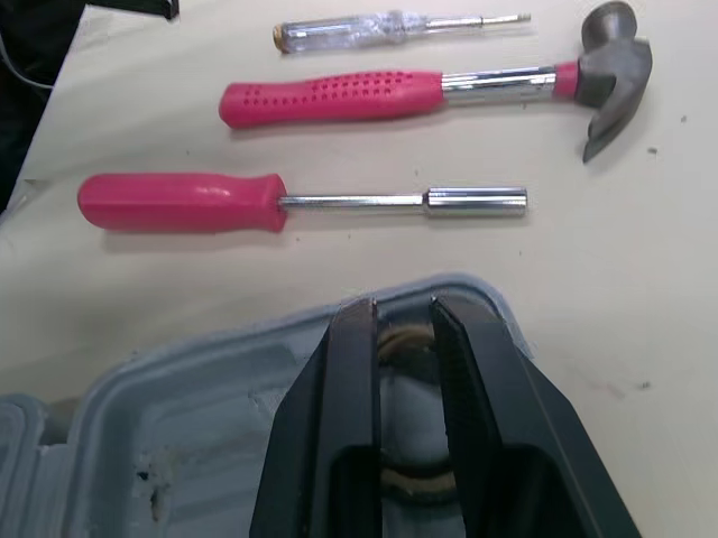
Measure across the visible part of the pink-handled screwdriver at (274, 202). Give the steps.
True size ~ 17.9 cm
Endpoints: (79, 202), (526, 202)
Apparent size = 526 - 79 = 447 px
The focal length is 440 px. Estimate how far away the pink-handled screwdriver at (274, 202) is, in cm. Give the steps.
Depth = focal length * true size / apparent size = 440 * 17.9 / 447 = 17.6 cm
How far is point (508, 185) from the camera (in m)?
0.176
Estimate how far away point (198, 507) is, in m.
0.126
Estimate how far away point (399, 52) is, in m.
0.233
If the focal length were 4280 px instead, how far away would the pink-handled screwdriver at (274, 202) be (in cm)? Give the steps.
Depth = focal length * true size / apparent size = 4280 * 17.9 / 447 = 171.4 cm
